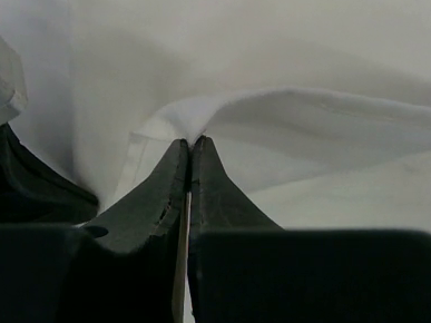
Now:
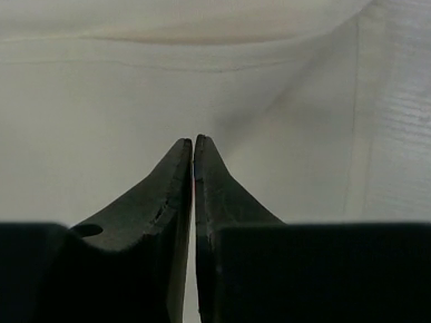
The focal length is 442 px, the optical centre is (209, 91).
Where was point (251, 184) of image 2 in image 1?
[414, 94]
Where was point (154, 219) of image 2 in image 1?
on the gripper
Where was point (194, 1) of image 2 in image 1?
out of view
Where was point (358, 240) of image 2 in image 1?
on the gripper
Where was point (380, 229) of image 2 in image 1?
on the gripper
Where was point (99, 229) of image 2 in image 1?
on the gripper
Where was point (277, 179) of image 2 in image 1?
out of view
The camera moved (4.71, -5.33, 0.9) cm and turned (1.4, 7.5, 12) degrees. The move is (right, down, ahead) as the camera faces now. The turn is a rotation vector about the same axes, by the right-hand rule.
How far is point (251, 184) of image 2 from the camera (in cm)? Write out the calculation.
Match in image 1: (414, 94)
Lens distortion: small
With the camera's turn undone = (414, 94) rotated by (-1.4, -7.5, -12) degrees = (345, 70)
Disparity in y = 70 − 184 = -114 px
Pixels from centre = 70 − 91 = -21 px
Depth = (focal length × move down − pixels from centre × move ahead) / disparity = (442 × (-5.33) − (-21) × 0.9) / (-114) = (-2355.86 − (-18.9)) / (-114) = -2336.96 / (-114) = 20.5 cm
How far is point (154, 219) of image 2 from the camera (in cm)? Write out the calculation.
Match in image 1: it moves with the camera, so can't triangulate
Depth ≈ 8.0 cm
